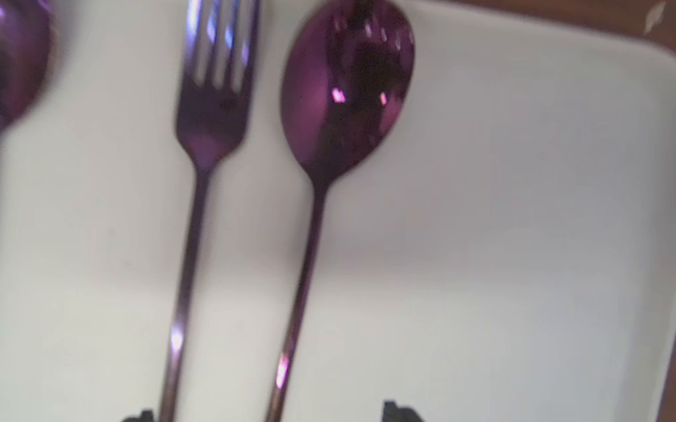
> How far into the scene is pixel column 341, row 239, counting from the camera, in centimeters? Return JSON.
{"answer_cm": 16.1}
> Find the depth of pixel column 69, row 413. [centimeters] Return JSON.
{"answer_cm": 14.3}
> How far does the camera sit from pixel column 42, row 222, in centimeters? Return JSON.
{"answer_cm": 13.1}
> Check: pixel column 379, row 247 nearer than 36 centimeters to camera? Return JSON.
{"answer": true}
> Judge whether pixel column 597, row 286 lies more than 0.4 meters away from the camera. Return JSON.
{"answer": false}
